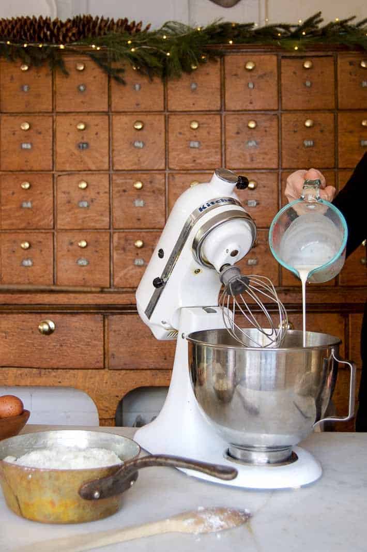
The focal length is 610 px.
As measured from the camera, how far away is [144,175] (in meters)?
2.53

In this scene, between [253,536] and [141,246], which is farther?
[141,246]

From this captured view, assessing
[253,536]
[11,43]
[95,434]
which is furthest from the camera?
[11,43]

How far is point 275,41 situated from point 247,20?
58 cm

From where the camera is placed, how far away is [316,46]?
247cm

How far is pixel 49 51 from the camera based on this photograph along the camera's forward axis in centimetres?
246

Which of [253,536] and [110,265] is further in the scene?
[110,265]

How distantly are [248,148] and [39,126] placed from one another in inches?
34.5

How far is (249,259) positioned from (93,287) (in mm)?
654

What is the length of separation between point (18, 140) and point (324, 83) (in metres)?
1.29

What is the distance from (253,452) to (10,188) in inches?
78.6

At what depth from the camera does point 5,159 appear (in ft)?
8.39

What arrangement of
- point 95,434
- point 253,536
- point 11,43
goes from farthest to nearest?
point 11,43 → point 95,434 → point 253,536

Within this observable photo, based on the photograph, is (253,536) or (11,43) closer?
(253,536)

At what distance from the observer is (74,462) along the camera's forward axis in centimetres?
72

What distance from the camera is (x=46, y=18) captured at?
96.3 inches

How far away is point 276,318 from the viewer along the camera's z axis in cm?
243

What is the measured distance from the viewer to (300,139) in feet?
8.23

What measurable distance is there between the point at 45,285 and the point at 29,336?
220 millimetres

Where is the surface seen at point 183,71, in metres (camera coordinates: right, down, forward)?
(0.00, -0.84, 2.49)

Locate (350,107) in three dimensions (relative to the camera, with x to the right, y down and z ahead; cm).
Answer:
(68, -69, 249)

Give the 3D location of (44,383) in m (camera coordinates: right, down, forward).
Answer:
(-0.56, 0.44, 2.47)

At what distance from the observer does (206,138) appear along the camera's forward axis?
251 centimetres
